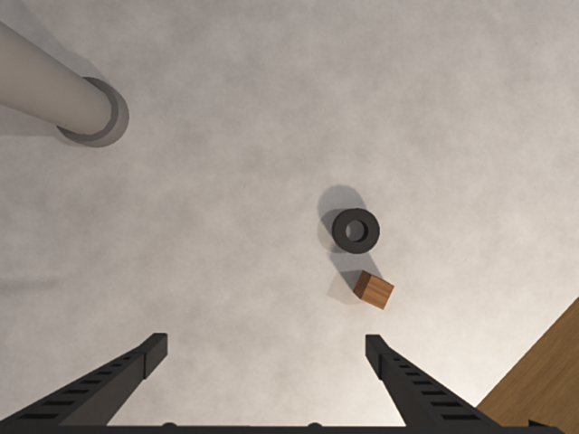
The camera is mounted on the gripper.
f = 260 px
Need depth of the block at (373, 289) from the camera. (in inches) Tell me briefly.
13.8in or so.
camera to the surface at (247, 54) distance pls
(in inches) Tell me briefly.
Estimated at 14.7in.
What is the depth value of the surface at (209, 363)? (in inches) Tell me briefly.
Around 14.8in.
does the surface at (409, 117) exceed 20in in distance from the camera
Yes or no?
no
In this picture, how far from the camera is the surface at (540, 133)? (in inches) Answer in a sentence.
It's 15.7in away.
